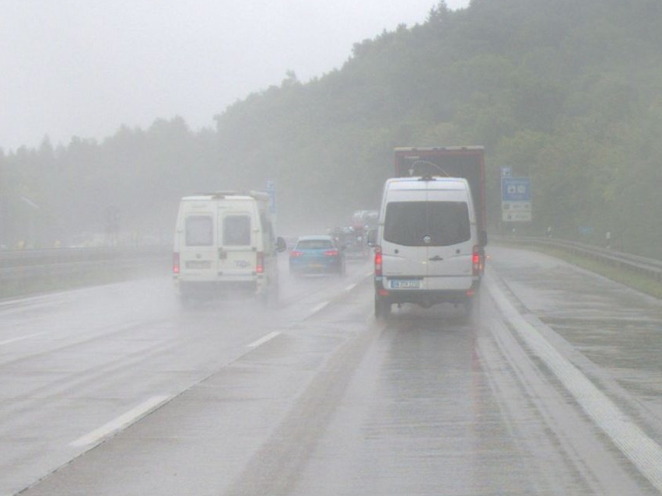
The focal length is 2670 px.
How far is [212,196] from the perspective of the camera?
5566 centimetres

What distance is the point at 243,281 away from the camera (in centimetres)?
5586

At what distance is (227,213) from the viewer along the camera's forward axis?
183ft

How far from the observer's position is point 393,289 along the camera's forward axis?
157 ft

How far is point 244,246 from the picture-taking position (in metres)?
55.6

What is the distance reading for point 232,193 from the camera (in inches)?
2191

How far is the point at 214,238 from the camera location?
55.7 m

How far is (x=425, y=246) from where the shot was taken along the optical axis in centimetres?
4812

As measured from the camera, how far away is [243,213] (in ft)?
183
